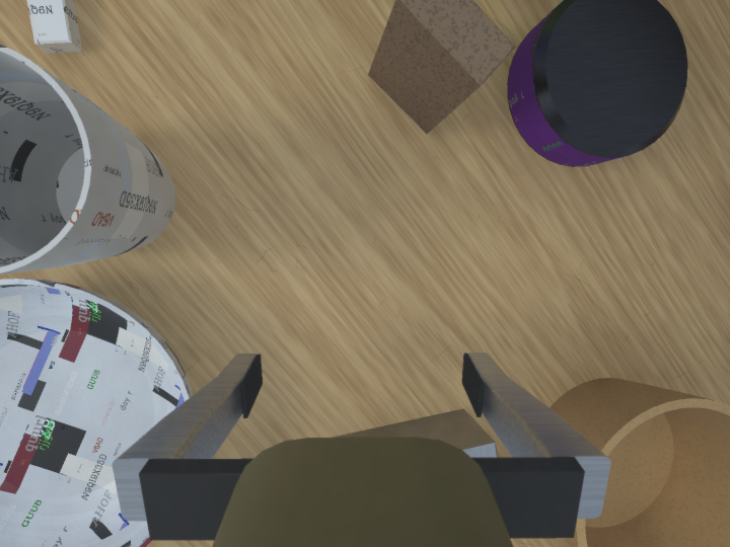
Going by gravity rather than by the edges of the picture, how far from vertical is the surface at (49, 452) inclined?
about 90 degrees
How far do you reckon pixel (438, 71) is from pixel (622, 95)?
about 10.3 centimetres
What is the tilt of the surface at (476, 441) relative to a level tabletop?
about 89 degrees
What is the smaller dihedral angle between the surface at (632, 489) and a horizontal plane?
about 0 degrees
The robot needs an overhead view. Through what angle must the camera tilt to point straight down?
about 9 degrees
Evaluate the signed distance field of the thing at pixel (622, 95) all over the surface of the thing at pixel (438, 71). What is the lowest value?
about 3.1 centimetres
